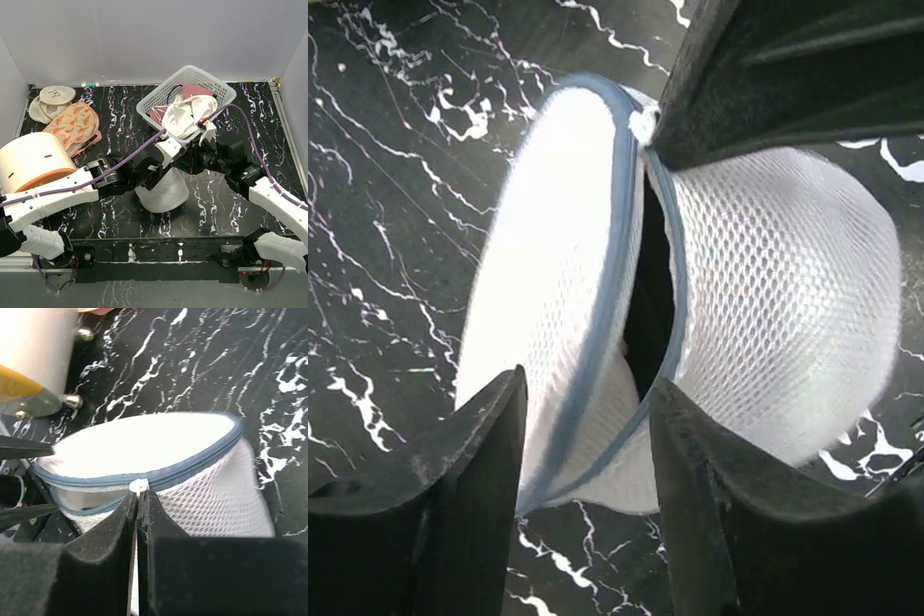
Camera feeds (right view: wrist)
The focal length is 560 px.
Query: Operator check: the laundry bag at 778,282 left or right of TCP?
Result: Going by the photo, right.
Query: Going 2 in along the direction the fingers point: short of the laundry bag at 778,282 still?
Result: No
